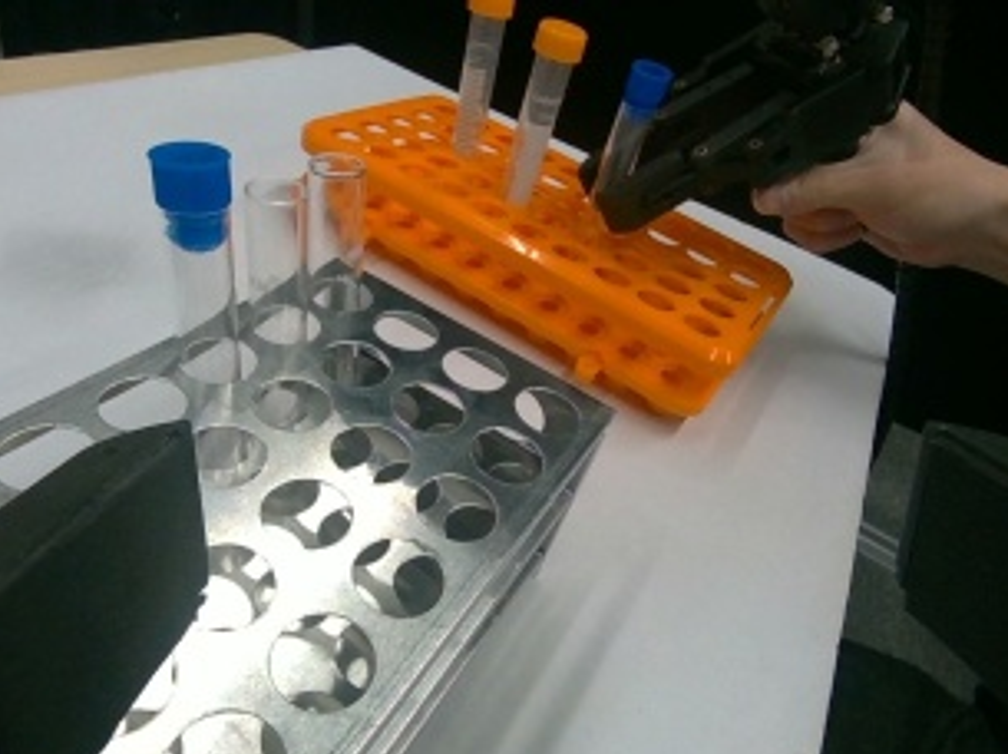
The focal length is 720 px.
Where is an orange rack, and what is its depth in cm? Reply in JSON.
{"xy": [649, 305], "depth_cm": 32.2}
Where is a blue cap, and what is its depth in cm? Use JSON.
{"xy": [649, 77], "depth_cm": 27.9}
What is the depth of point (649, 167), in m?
0.309
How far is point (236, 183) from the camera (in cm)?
39.6
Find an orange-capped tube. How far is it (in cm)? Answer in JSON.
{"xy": [560, 41], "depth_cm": 29.5}
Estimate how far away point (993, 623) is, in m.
0.074
